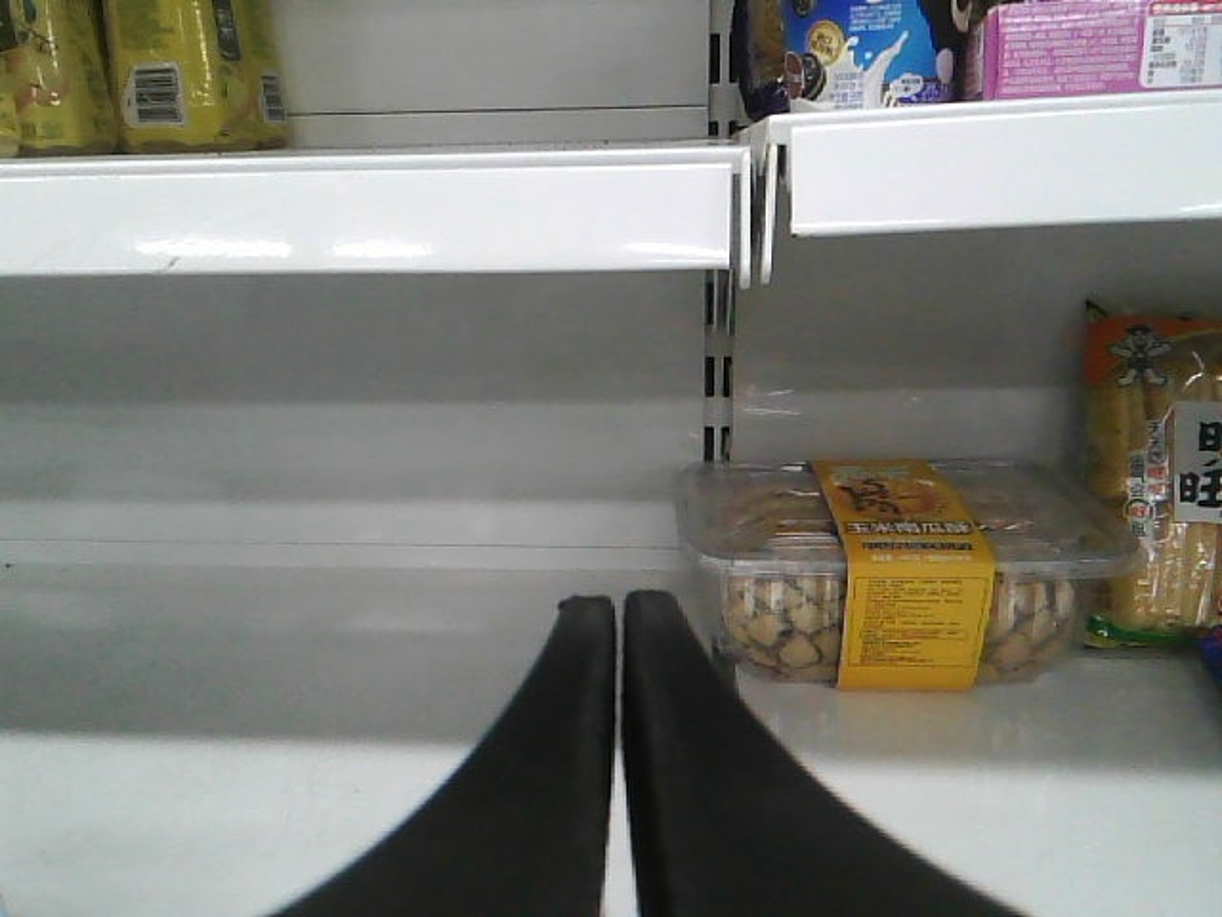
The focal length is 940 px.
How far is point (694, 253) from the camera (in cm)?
24.9
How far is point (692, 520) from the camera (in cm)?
54.4
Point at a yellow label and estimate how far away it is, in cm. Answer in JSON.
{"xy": [898, 574], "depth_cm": 47.7}
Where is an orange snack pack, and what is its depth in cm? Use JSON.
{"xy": [1144, 478], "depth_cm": 54.5}
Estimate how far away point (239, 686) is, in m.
0.554
